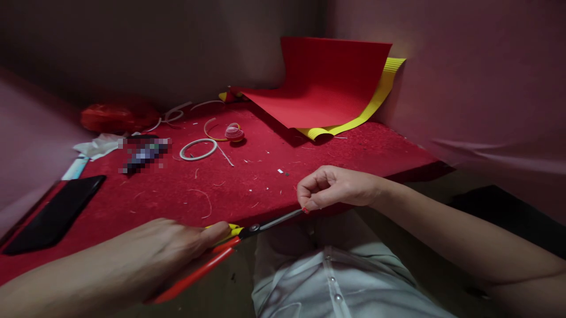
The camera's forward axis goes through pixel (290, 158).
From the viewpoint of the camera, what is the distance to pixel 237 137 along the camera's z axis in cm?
32.6

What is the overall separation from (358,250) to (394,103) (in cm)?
48.1

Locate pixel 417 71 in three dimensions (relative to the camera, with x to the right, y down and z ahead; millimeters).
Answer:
(216, -197, 238)

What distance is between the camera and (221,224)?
155 mm

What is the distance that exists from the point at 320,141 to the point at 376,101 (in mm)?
171

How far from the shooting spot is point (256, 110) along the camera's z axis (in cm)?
44.1

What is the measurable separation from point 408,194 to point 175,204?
0.360 meters

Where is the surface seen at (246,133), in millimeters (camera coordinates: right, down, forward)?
(-117, -88, 374)

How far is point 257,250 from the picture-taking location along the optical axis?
43.0 cm

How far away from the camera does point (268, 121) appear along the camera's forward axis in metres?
0.398

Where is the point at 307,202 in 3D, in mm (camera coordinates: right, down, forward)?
(20, 69, 164)

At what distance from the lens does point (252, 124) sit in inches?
15.70

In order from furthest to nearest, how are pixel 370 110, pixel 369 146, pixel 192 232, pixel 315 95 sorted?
pixel 315 95 > pixel 370 110 > pixel 369 146 > pixel 192 232

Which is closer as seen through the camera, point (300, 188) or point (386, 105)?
point (300, 188)

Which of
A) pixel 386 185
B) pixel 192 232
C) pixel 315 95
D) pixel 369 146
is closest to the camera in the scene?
pixel 192 232

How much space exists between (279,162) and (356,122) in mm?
234

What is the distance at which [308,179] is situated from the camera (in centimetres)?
18.0

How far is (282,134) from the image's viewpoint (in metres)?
0.354

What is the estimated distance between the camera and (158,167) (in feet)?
1.043

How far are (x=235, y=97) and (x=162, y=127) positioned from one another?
10.37 inches

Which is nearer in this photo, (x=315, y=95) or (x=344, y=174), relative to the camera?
(x=344, y=174)

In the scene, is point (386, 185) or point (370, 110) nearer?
point (386, 185)

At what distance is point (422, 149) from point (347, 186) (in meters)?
0.245
